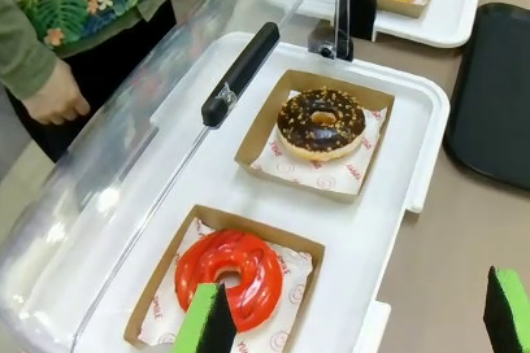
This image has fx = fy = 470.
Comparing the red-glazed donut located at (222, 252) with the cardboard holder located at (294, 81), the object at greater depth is the cardboard holder.
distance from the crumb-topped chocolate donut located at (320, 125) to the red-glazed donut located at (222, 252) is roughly 17.5 centimetres
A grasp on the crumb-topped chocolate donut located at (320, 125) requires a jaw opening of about 9.2 centimetres.
